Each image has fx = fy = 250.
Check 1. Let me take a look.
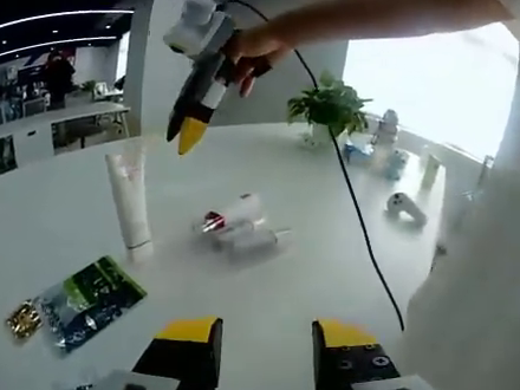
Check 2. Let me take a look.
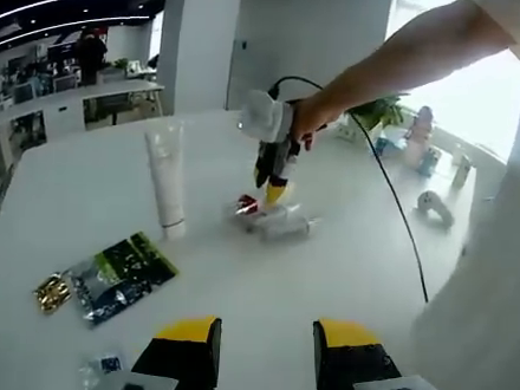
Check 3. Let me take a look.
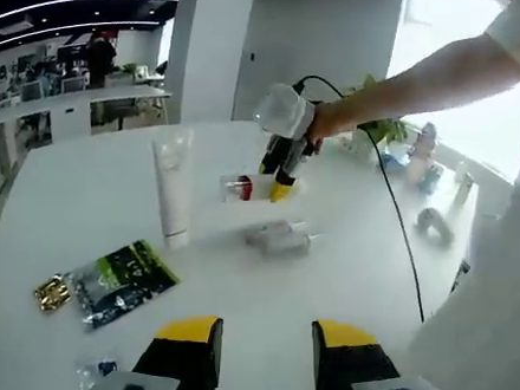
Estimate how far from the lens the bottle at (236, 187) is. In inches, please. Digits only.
17.0

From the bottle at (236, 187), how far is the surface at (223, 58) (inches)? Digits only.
106.9

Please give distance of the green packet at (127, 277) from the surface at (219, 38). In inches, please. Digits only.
112.5

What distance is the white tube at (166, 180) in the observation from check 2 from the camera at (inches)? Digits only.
13.2

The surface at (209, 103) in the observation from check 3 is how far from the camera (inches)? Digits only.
110.6

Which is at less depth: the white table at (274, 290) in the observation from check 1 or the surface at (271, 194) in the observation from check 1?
white table at (274, 290) in the observation from check 1

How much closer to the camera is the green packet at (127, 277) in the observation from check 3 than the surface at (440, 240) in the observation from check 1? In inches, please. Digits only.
7.5

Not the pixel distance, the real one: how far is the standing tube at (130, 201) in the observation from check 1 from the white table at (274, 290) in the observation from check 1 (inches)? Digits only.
9.5

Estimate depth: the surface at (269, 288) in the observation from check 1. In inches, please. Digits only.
13.5

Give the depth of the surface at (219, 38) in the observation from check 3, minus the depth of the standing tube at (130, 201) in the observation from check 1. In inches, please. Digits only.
83.2

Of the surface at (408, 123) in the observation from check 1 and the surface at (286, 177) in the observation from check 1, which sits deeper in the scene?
surface at (408, 123) in the observation from check 1

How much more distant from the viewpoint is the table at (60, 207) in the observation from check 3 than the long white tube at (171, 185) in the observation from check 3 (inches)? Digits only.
3.5

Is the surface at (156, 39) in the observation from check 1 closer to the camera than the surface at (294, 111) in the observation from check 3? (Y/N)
N

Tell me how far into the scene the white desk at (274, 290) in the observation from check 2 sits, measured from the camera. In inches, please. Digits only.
13.0

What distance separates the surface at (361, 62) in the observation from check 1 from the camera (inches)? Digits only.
79.8

